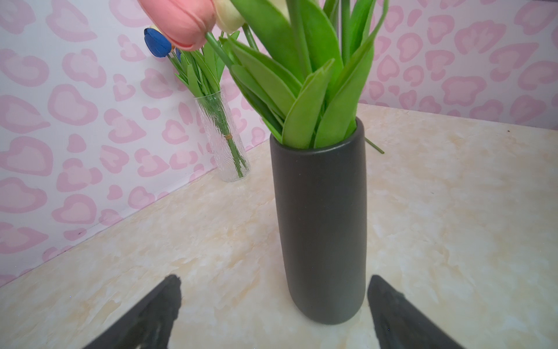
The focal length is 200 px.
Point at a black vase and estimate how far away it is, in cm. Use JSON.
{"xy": [318, 177], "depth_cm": 12.8}
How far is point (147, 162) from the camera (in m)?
0.50
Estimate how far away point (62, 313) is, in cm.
31.1
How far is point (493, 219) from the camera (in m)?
0.28
